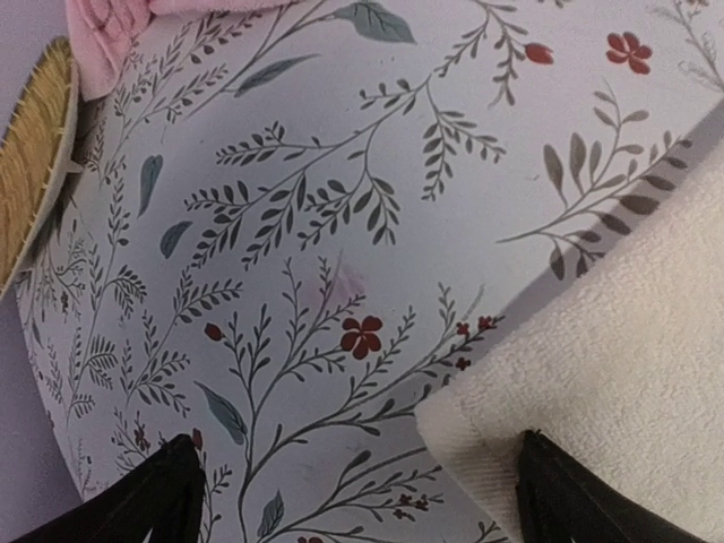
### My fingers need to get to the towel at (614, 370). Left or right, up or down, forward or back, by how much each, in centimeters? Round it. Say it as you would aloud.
seven centimetres to the right, three centimetres up and zero centimetres forward

